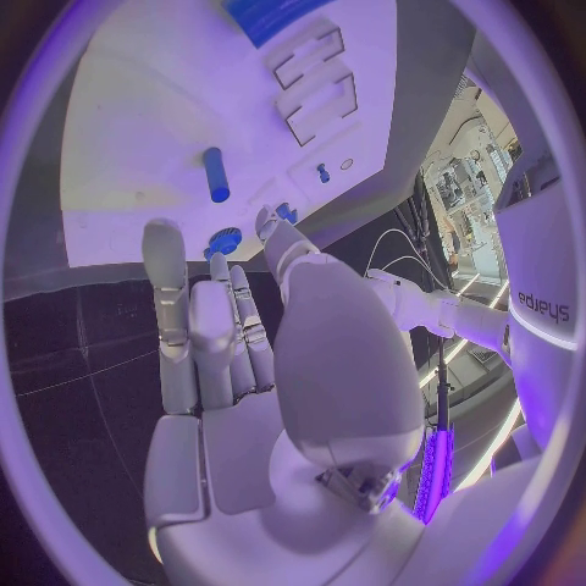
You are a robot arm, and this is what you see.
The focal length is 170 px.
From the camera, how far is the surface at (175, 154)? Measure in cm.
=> 10.2 centimetres
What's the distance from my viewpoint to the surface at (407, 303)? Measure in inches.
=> 12.6 inches
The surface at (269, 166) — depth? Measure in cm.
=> 17.5 centimetres
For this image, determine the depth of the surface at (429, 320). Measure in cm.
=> 35.6 centimetres
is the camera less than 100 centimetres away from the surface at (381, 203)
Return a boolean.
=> true
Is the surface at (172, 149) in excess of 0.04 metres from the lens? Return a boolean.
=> true
